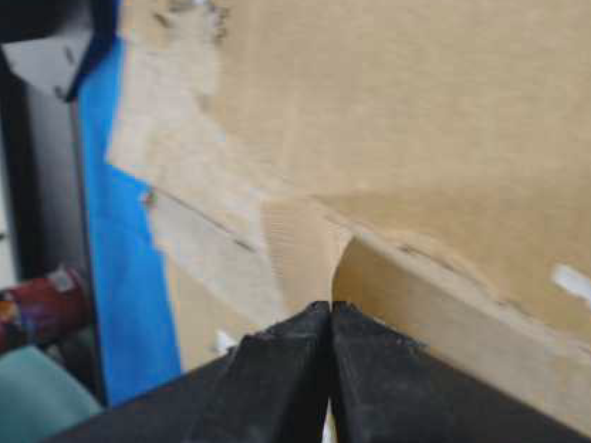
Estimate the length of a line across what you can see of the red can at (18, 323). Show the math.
Physical size: about 4.8 cm
Edges: (7, 290), (26, 344)
Apparent size = sqrt((26 - 7)^2 + (344 - 290)^2) = 57 px
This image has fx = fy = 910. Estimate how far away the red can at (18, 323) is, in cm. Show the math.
Distance = focal length * physical size / apparent size = 910 * 4.8 / 57 = 76.6 cm
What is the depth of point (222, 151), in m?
0.243
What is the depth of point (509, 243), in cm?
16.4
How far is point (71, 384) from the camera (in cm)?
82.4
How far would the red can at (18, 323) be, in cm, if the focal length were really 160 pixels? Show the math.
Distance = focal length * physical size / apparent size = 160 * 4.8 / 57 = 13.5 cm
